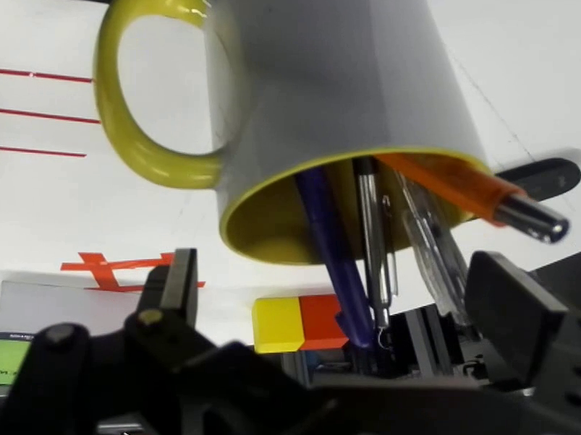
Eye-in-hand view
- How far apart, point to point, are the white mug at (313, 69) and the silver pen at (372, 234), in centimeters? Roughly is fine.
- About 7 cm
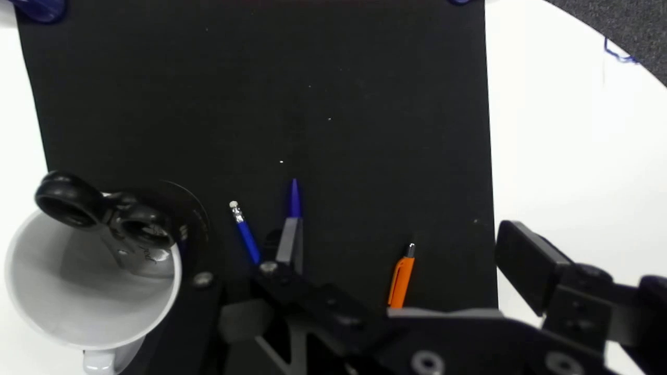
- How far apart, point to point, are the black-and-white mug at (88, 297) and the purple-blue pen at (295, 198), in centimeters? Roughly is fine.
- About 16 cm
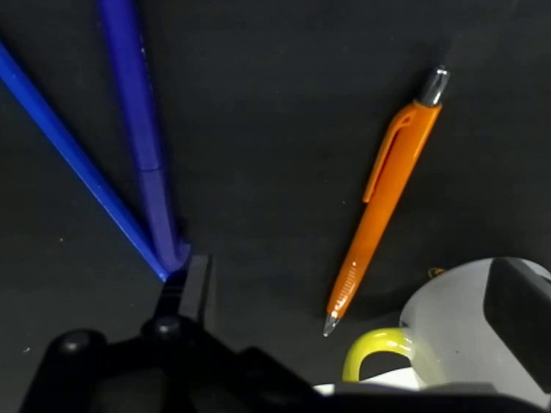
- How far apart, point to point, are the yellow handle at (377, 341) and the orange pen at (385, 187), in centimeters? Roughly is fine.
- About 9 cm
